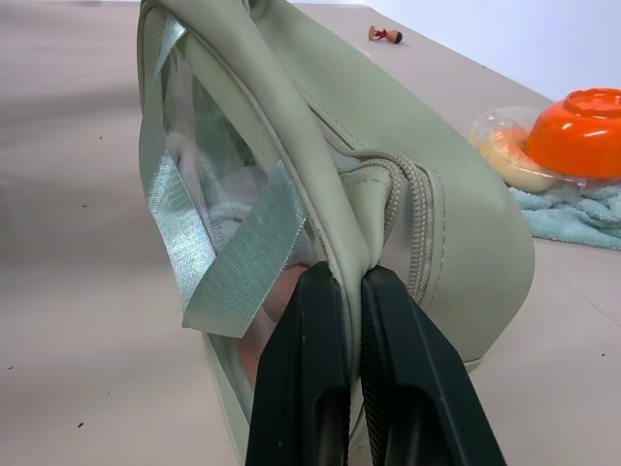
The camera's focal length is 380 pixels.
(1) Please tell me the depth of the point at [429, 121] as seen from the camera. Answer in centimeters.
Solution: The depth is 12.8 cm.
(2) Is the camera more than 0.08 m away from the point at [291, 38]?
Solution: yes
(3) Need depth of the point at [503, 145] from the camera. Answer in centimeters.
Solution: Roughly 38.3 cm.
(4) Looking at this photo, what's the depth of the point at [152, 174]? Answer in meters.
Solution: 0.194 m.
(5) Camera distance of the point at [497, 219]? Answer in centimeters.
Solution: About 10.7 cm from the camera.
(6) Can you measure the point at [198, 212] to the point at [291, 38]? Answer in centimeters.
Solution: About 8.9 cm, straight-line.
